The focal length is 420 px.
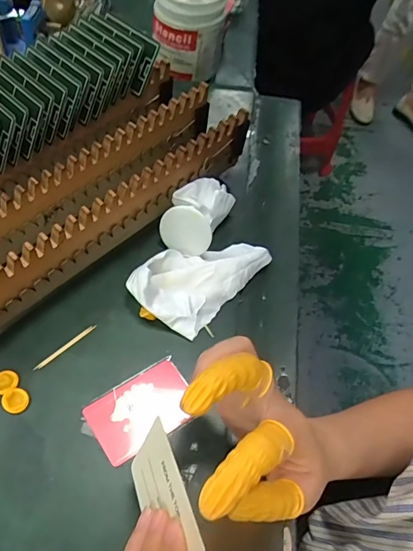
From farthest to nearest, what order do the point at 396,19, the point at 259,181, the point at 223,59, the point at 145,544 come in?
the point at 396,19
the point at 223,59
the point at 259,181
the point at 145,544

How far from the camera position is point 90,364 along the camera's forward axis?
0.35m

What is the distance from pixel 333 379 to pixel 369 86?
1.19 meters

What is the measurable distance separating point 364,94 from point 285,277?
158.3 cm

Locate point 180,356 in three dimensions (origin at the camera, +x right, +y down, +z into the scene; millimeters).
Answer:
(-24, 74, 364)

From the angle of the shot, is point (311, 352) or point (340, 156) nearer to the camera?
point (311, 352)

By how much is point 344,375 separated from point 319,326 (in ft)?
0.53

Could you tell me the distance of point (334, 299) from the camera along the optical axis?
54.04 inches

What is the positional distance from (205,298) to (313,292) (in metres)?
1.04

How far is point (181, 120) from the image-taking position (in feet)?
1.47

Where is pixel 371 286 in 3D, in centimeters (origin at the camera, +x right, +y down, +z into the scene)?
(52.3, 4.7, 142.7)

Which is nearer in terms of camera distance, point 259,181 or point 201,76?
point 259,181

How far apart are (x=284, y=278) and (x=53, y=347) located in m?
0.24

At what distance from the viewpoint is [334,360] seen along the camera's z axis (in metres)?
1.24

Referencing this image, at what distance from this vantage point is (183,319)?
0.37 metres

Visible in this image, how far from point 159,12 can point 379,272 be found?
3.752 feet

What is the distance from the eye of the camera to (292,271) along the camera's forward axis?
45.0cm

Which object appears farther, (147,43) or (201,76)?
(201,76)

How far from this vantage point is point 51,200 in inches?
14.61

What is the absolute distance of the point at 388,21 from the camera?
59.51 inches

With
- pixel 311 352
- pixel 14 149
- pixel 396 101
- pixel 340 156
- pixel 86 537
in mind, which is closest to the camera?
pixel 86 537

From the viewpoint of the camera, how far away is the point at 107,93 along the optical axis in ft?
1.37

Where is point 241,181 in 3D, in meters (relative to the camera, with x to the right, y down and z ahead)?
(0.037, -0.104, 0.501)
